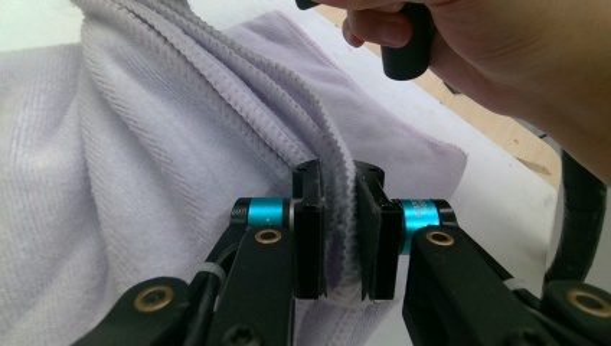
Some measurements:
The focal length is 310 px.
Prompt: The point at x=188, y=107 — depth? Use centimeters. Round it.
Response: Around 14 cm.

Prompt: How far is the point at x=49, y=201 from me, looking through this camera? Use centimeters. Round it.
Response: Close to 12 cm.

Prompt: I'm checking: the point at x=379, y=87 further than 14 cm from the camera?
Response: yes

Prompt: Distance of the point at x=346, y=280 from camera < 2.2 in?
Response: no

